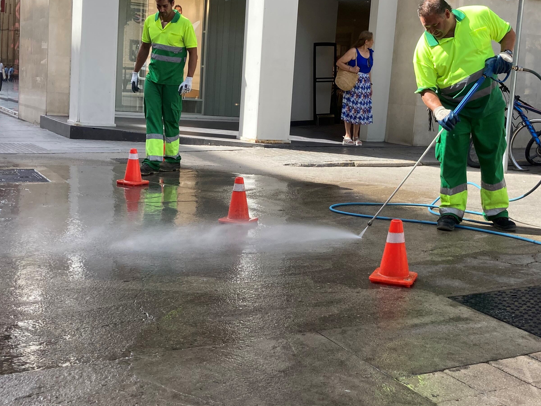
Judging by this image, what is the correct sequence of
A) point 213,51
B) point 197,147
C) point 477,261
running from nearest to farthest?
point 477,261, point 197,147, point 213,51

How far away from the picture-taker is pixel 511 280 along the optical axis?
16.3ft

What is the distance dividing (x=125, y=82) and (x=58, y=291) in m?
12.2

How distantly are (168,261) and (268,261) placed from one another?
67cm

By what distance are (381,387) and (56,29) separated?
13111 millimetres

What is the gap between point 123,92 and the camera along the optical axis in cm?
1617

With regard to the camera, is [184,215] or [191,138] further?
[191,138]

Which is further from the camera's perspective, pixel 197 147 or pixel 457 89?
pixel 197 147

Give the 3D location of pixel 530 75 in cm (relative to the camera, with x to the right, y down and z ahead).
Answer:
(509, -249, 1457)

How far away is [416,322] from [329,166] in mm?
6675

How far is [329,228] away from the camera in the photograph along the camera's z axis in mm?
6310

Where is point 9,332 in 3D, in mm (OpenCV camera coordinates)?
(-1219, 605, 3616)

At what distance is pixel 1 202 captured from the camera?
22.4ft

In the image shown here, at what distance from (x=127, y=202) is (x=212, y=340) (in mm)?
3674

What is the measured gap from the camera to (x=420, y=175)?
10266mm

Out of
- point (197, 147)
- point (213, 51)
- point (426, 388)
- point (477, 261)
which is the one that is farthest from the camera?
point (213, 51)

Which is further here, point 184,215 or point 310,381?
point 184,215

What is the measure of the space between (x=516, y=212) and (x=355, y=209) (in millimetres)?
1741

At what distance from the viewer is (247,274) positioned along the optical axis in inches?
190

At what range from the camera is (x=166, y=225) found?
6180mm

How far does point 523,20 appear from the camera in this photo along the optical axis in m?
14.5

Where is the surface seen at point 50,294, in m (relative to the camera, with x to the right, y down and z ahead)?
(-1.21, 0.50, 4.23)

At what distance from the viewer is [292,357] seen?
11.3ft
